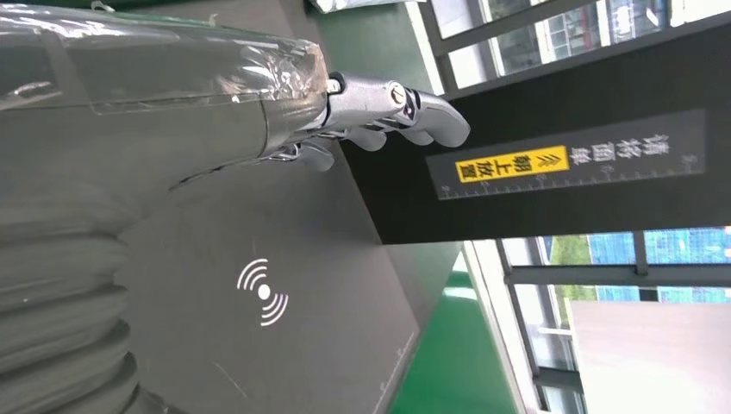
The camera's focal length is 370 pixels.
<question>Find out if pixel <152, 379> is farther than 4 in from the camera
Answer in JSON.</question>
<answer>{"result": true}</answer>
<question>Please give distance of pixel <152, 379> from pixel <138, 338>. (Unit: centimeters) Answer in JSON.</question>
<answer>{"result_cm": 2.6}</answer>
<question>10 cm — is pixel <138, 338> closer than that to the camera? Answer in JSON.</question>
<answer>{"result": false}</answer>
